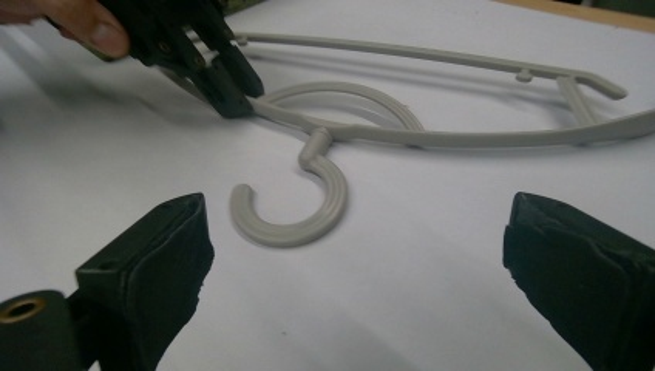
Q1. Distance of the hook @ column 288, row 235 relative to pixel column 300, row 356? Use centimetres. Format: JSON
A1. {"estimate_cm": 5.7}

Q2. what is distance between pixel column 593, row 197 and pixel column 621, row 73
Use centimetres. Format: JSON
A2. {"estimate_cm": 15.3}

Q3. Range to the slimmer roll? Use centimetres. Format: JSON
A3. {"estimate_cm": null}

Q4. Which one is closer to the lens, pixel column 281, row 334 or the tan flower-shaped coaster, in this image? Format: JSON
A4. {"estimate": null}

